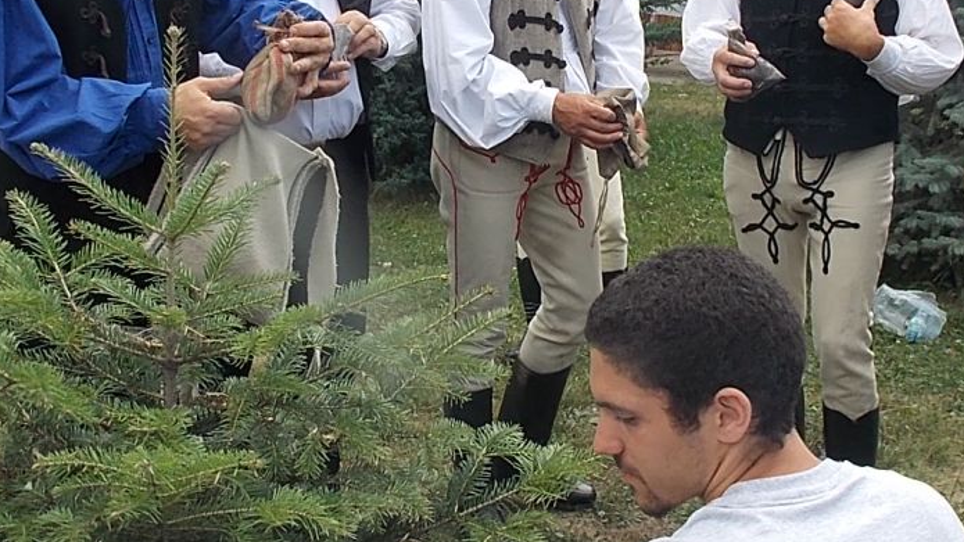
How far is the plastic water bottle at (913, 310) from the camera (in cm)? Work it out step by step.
Endpoints: (871, 314), (946, 314)
Physical size ≈ 34.9 cm
Apparent size = 946 - 871 = 75 px
Focal length ≈ 1430 px
Depth = focal length * physical size / apparent size = 1430 * 34.9 / 75 = 665.4 cm
